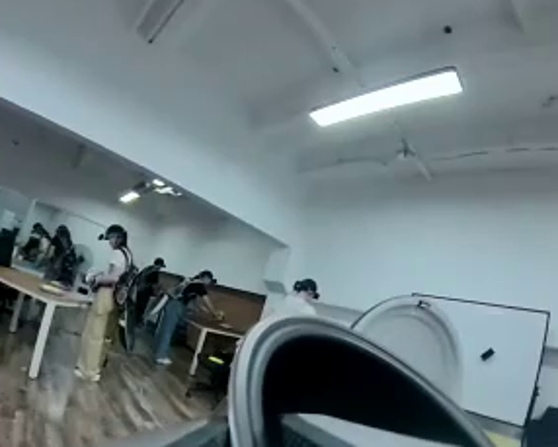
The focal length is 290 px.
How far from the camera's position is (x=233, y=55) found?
2803 millimetres

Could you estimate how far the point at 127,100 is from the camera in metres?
2.540

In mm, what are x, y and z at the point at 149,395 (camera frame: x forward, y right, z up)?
(2401, -1262, -1664)

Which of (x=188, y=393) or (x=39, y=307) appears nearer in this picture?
(x=188, y=393)

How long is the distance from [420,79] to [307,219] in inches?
98.18

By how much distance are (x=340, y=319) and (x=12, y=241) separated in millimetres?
4241

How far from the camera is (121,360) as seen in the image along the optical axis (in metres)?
3.103

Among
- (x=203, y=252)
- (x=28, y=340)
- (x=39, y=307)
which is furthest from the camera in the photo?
(x=203, y=252)

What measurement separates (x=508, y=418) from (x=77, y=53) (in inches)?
185.46

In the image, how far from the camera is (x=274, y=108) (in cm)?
339.0

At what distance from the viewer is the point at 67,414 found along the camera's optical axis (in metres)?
1.475

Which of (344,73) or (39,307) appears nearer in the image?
(344,73)

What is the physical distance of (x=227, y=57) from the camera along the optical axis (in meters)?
2.838

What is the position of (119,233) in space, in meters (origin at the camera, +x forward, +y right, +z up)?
(2.530, -1.481, -0.061)

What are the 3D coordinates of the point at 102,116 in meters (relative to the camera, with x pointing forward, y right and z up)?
(2.380, -1.566, 1.024)

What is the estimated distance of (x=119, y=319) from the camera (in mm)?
2473

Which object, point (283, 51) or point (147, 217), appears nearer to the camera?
point (283, 51)

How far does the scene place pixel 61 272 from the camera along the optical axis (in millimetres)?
3319

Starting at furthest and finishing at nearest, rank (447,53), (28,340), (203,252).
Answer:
(203,252) > (28,340) > (447,53)

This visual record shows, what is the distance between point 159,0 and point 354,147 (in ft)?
8.195

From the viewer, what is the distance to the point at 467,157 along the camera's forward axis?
100.86 inches

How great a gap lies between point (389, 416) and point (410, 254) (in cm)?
306.4

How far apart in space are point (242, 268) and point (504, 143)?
373.7 centimetres
